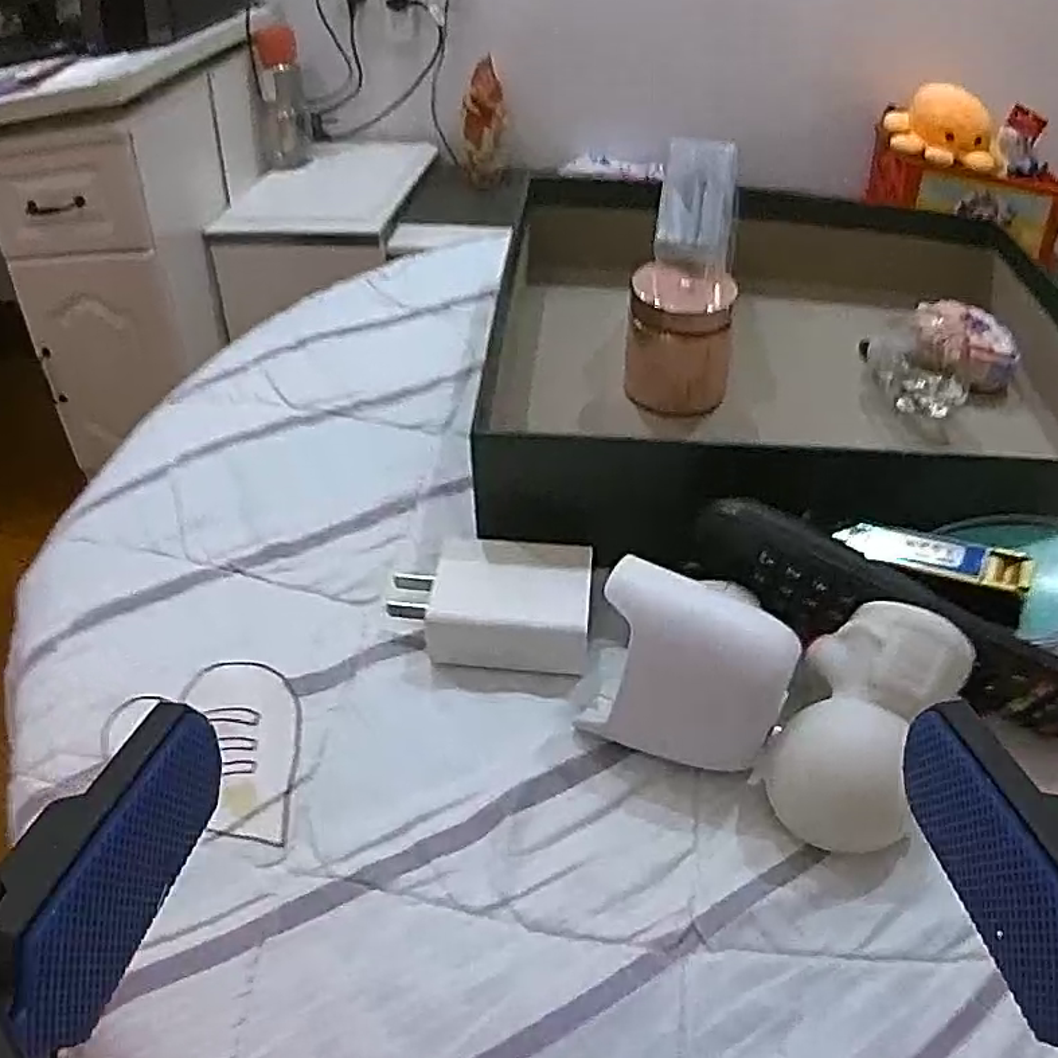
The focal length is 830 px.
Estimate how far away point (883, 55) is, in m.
1.262
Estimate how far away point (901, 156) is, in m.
1.182
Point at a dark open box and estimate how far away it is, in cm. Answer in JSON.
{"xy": [824, 467], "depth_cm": 25.6}
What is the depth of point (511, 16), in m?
1.298
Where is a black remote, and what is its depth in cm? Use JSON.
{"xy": [799, 565], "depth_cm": 23.3}
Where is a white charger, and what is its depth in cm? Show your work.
Pixel: (508, 608)
Edges: (483, 669), (495, 540)
Size in the image = √((495 - 483)² + (669 - 540)²) = 130 px
Actual size ≈ 4.2 cm
Distance from the camera = focal length · actual size / size in the image = 830 · 4.2 / 130 = 26.8 cm
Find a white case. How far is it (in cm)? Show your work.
Pixel: (690, 682)
Edges: (624, 650), (784, 702)
Size in the image = √((784 - 624)² + (702 - 650)²) = 168 px
Actual size ≈ 4.5 cm
Distance from the camera = focal length · actual size / size in the image = 830 · 4.5 / 168 = 22.2 cm
